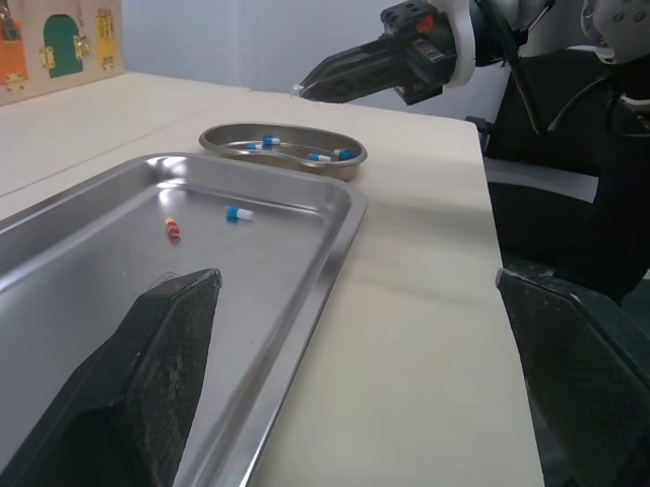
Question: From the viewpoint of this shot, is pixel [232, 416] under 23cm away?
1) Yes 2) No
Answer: 1

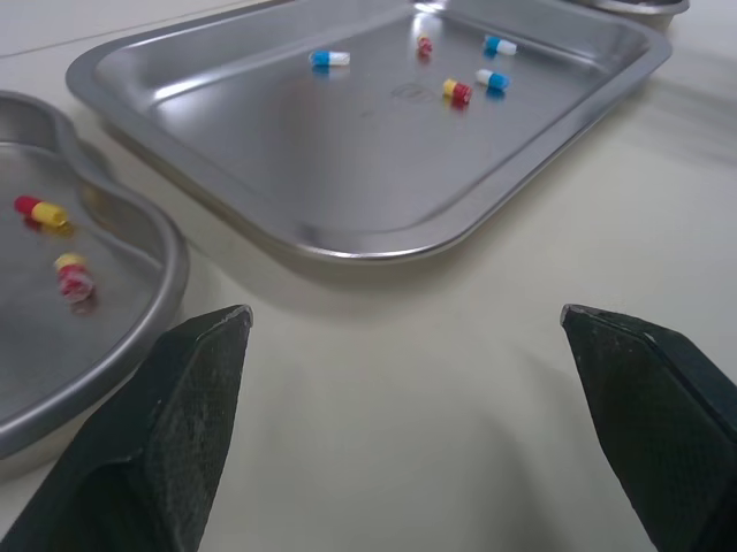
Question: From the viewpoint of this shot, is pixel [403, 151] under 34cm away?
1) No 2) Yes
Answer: 2

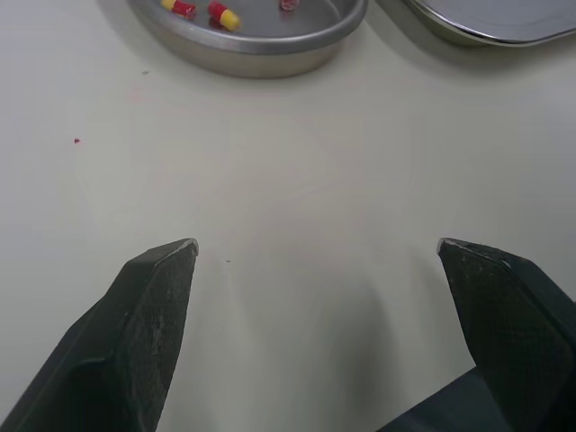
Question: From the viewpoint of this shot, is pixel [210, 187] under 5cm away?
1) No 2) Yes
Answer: 1

